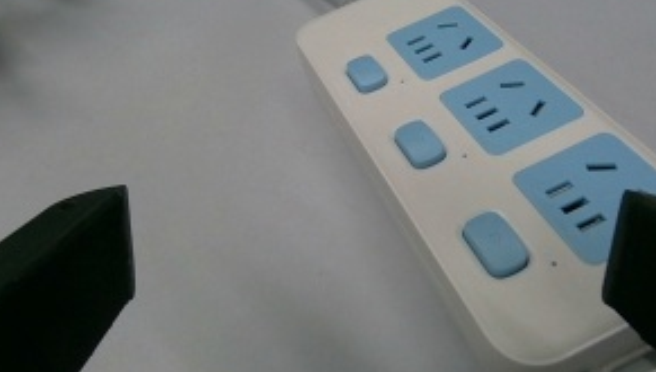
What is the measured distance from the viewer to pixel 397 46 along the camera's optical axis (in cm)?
18.8

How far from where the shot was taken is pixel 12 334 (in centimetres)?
6.1

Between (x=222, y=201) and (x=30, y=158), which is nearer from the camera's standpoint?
(x=222, y=201)

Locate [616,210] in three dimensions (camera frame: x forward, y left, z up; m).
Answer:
(0.129, -0.075, -0.006)

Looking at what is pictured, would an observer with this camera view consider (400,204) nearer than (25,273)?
No

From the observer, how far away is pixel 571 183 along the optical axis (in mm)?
137

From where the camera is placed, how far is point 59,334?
71mm

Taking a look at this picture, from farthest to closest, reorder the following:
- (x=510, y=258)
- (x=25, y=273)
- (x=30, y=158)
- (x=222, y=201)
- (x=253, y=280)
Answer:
(x=30, y=158) > (x=222, y=201) > (x=253, y=280) > (x=510, y=258) > (x=25, y=273)

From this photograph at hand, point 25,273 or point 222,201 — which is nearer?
point 25,273

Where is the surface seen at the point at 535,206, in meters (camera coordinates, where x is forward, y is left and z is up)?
(0.136, -0.057, -0.005)

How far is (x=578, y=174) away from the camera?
0.138 meters

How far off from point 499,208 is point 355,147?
0.057 meters

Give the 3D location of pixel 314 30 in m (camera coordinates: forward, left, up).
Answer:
(0.206, 0.006, 0.067)

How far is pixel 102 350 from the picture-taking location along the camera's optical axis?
17.3 centimetres

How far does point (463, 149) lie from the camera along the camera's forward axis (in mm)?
152

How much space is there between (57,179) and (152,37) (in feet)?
0.352

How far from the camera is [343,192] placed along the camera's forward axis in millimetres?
190

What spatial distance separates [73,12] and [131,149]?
0.168 metres

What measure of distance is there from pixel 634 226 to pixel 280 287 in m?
0.115

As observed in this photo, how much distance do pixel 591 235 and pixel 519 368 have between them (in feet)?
0.129

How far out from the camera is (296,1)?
0.907 ft

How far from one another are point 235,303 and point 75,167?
121mm

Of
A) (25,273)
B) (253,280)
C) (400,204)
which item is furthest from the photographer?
(253,280)
